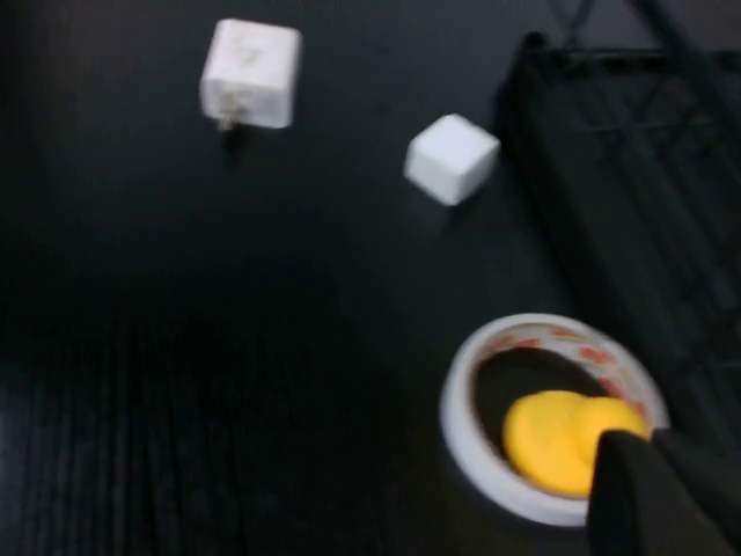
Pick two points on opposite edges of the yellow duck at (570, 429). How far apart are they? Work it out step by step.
Actual size ≈ 4.7 cm
Edge pixels: (523, 477), (603, 396)
Size in the image = √((603 − 523)² + (477 − 396)²) = 114 px
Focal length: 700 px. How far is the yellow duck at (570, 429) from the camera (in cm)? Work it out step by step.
Distance from the camera = focal length × actual size ÷ size in the image = 700 × 4.7 ÷ 114 = 28.9 cm
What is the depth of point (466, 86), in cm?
44.8
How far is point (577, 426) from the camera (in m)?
0.287
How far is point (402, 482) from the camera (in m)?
0.297
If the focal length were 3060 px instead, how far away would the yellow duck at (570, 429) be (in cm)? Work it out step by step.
Distance from the camera = focal length × actual size ÷ size in the image = 3060 × 4.7 ÷ 114 = 126.2 cm
